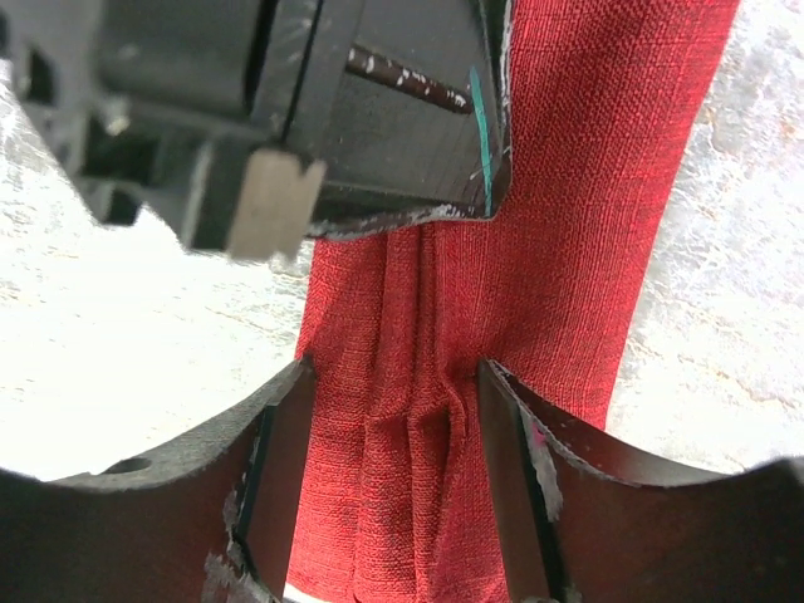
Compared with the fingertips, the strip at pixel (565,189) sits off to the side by 0.046 metres right.
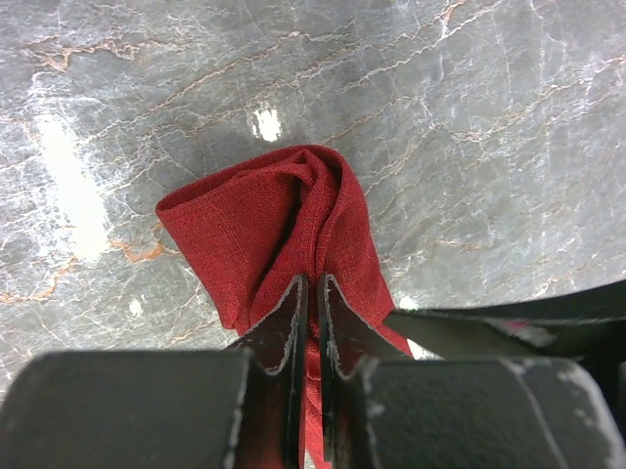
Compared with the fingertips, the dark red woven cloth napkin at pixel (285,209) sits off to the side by 0.012 metres left.
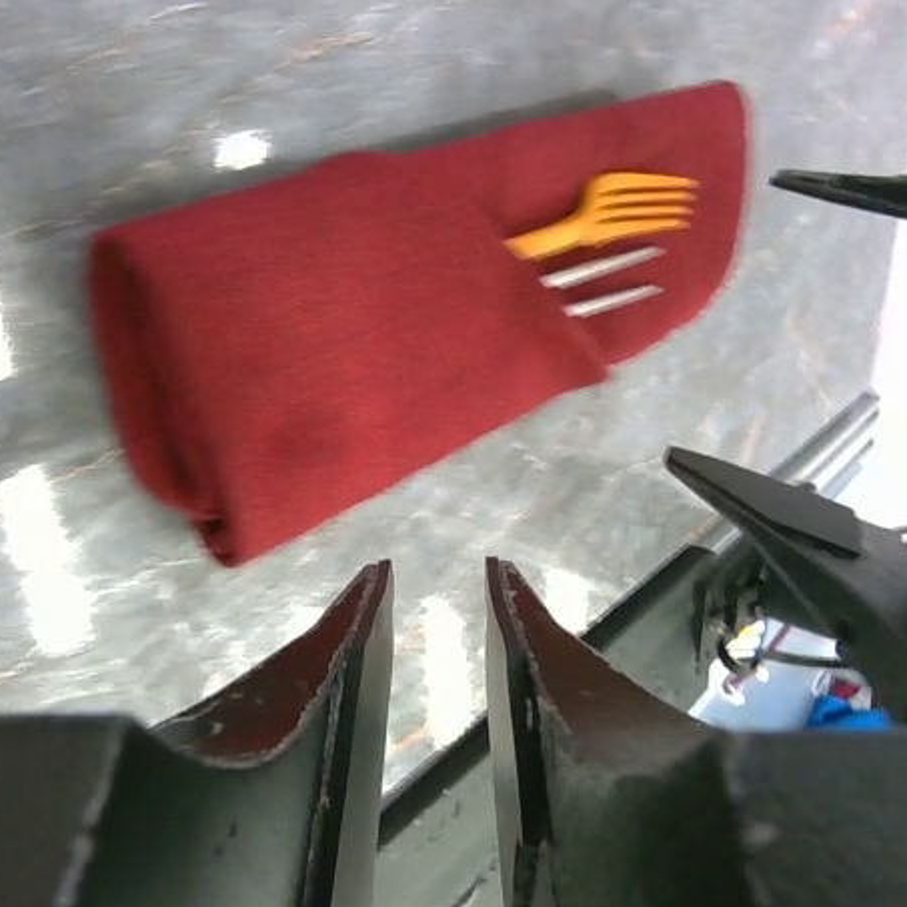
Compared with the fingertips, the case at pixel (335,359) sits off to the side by 0.025 metres left.
